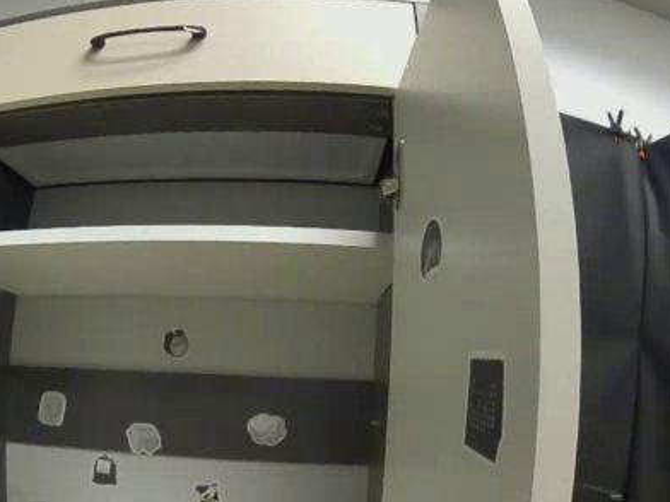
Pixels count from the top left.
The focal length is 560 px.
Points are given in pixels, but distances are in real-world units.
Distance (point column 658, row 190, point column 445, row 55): 42.4 in.
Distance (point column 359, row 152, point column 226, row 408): 15.7 in.
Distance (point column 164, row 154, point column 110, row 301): 9.5 in.
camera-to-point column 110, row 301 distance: 27.8 in.
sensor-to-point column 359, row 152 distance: 25.2 in.
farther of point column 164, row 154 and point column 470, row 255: Point column 164, row 154.
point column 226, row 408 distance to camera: 26.1 in.
